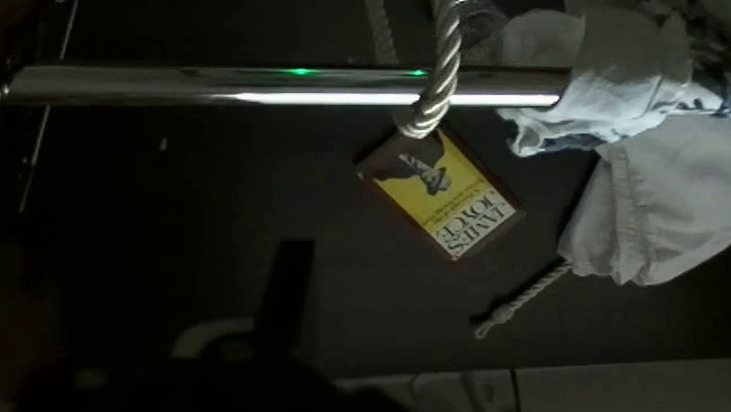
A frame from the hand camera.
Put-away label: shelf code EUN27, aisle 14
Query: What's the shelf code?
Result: The shelf code is EUN27.
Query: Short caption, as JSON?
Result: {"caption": "A paperback on a dark surface near a shiny metal bar, rope and pale fabric"}
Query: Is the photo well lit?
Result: No, it is dim, with much of the scene in deep shadow.
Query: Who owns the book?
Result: The photo can't tell me who owns the book.
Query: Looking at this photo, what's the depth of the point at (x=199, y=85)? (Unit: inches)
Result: 15.6 inches
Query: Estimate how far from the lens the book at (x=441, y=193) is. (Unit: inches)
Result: 36.1 inches
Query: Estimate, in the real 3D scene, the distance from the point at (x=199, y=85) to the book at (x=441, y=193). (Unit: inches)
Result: 21.5 inches
